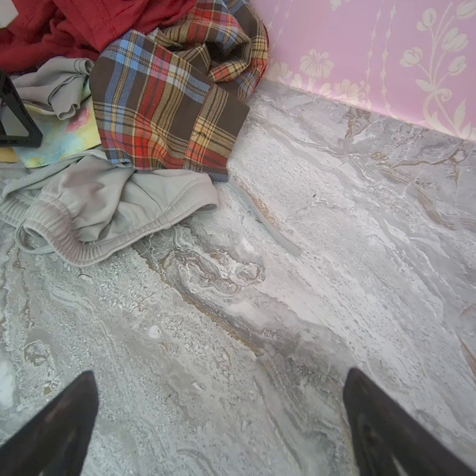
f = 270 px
(1) If we want the gripper farther from the cloth at [85, 205], do we nudge it right or left?
Solution: right
(2) Could you work out how the red garment at [71, 28] must move to reach the cloth at [85, 205], in terms of the camera's left/right, up/down and forward/back? A rough figure will do.
Solution: 3 centimetres to the right; 18 centimetres down; 3 centimetres back
(3) What horizontal direction, left or right, takes the plaid shirt at [169, 119] to the grey garment at [50, 88] in this picture?
Solution: left
(4) Which way does the cloth at [85, 205] have to go in the picture to reach the plaid shirt at [169, 119]? Up or down?
Solution: up
(5) Picture-wise, does getting the grey garment at [50, 88] to the cloth at [85, 205] require moving it down or up?
Solution: down
(6) Along the gripper's pointing axis, does a displacement of 50 centimetres leave the fingertips short of the plane level with the grey garment at [50, 88]? Return a boolean.
Solution: false
